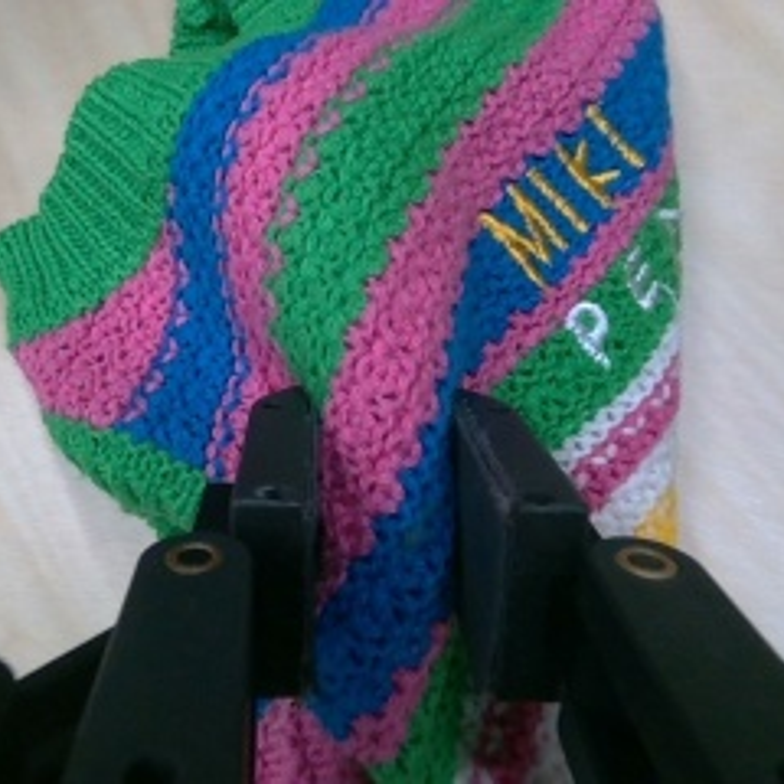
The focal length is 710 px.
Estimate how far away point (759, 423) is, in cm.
12.6
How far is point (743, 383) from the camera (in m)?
0.129
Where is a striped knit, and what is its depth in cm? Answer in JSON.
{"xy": [357, 217], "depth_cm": 8.5}
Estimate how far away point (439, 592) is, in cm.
8.2
